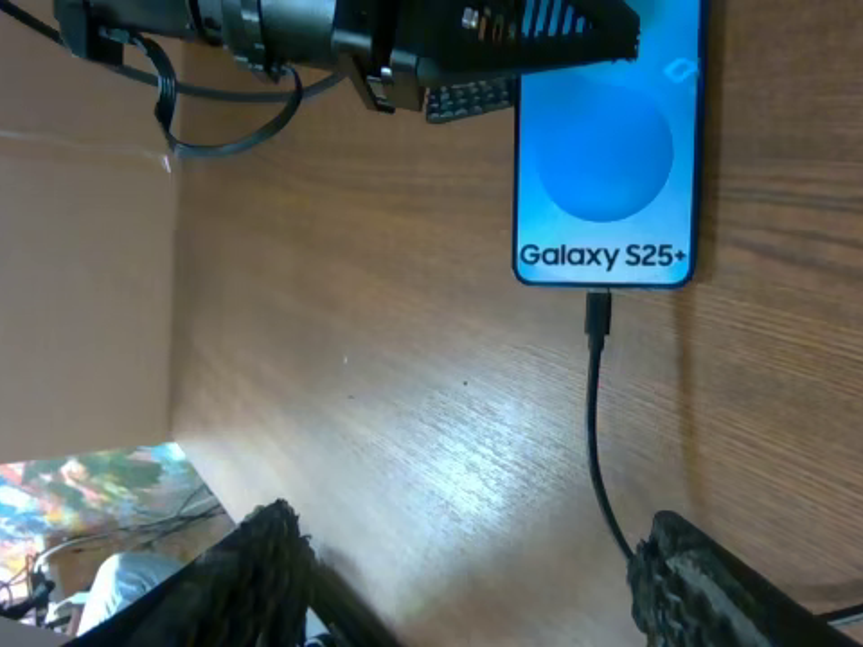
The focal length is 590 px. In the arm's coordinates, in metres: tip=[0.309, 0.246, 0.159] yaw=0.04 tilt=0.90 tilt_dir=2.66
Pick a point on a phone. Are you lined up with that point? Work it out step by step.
Phone: at (608, 171)
Going straight down, the gripper lands at: (823, 412)
Error right in the image ≈ -0.079 m
Error up in the image ≈ 0.095 m
Image right, in the arm's axes = (cos(yaw), sin(yaw)) = (cos(0.04), sin(0.04)) = (0.999, 0.040)
Image up, in the arm's axes = (-sin(yaw), cos(yaw)) = (-0.040, 0.999)
Move = error right × image right + error up × image up = -0.079 × (0.999, 0.040) + 0.095 × (-0.040, 0.999) = (-0.083, 0.092) m
Target = tip + move = (0.309, 0.246) + (-0.083, 0.092) = (0.226, 0.338) m
Distance to move = √((-0.083)² + 0.092²) = 0.124 m
Lined up (within 0.02 m)? 0.124 ≥ 0.02, so no
